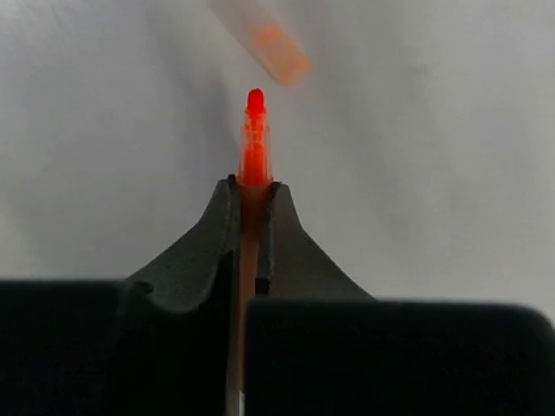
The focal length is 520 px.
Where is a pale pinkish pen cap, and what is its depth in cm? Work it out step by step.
Location: (237, 7)
Opposite edges: (244, 48), (278, 20)
Span in the image = sqrt((278 - 244)^2 + (48 - 20)^2) = 44 px
True span ≈ 1.5 cm
Depth = focal length * true span / span in the image = 520 * 1.5 / 44 = 17.7 cm
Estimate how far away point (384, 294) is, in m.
0.239
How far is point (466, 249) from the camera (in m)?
0.239
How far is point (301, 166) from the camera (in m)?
0.200
